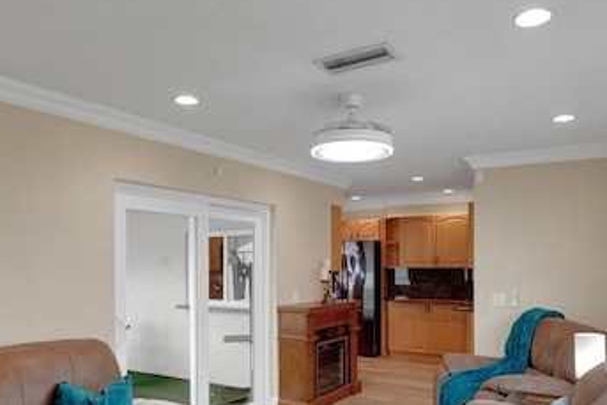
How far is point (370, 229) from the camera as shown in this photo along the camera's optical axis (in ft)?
26.1

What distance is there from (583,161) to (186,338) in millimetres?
3809

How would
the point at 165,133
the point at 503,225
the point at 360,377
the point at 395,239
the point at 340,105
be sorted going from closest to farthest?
the point at 340,105 → the point at 165,133 → the point at 503,225 → the point at 360,377 → the point at 395,239

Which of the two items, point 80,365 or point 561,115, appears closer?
point 80,365

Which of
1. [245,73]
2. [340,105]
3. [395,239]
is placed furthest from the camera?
[395,239]

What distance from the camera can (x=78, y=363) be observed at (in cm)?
279

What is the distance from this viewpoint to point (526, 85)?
112 inches

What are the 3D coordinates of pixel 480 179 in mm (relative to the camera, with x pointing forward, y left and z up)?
(4731, -1741, 207)

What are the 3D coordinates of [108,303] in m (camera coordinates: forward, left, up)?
(3.38, 1.35, -0.72)

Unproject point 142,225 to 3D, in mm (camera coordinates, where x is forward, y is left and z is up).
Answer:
(3856, 1251, -199)

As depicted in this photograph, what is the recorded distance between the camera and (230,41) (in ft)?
7.71

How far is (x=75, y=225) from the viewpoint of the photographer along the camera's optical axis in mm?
3242

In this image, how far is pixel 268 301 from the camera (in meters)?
4.97

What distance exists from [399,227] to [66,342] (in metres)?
5.70

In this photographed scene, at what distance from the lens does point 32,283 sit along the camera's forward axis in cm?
297

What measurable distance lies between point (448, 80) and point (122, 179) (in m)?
2.32

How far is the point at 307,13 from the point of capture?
2.07 m

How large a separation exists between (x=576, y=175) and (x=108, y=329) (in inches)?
160

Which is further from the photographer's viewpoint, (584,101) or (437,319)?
(437,319)

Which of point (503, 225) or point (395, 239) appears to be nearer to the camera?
point (503, 225)

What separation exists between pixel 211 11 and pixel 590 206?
367 cm

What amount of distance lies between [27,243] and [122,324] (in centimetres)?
97

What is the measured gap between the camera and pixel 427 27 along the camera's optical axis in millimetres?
2169
